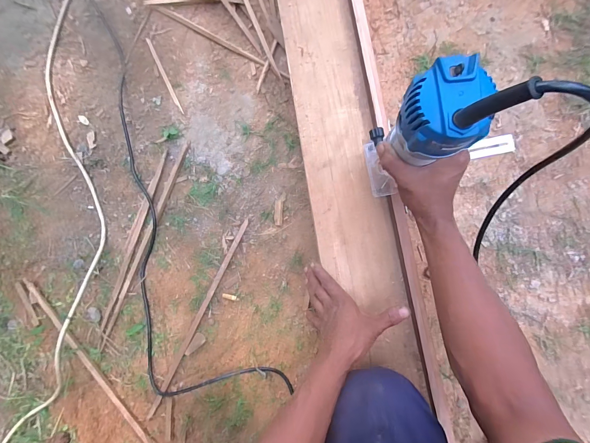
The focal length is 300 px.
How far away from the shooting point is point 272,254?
0.607 meters

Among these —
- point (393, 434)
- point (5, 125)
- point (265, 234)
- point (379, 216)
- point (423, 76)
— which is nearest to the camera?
point (423, 76)

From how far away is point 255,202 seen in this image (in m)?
0.617

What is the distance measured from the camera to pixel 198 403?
594 mm

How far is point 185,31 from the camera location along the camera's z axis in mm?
664

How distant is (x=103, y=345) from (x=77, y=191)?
1.105 ft

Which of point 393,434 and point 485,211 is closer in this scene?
point 393,434

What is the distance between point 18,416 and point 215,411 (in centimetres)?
42.6

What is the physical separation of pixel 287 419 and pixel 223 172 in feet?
1.495

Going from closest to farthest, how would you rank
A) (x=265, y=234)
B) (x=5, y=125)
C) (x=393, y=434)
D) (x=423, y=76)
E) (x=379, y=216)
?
(x=423, y=76)
(x=393, y=434)
(x=379, y=216)
(x=265, y=234)
(x=5, y=125)

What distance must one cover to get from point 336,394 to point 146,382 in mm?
428

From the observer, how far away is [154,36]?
2.193 ft

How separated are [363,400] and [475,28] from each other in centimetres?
69.5

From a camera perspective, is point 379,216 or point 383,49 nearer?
point 379,216

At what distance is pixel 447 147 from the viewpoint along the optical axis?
0.909 feet

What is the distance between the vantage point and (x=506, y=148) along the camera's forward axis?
472 mm

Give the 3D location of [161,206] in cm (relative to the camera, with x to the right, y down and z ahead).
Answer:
(-28.4, -3.1, 63.7)

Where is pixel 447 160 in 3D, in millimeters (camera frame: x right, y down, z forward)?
(179, -72, 352)

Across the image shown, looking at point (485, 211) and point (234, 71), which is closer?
point (485, 211)

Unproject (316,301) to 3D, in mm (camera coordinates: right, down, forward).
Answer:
(35, 134, 502)

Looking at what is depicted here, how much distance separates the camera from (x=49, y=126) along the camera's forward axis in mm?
683

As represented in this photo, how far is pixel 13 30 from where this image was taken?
2.388ft

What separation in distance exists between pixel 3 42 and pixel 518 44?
1155 mm
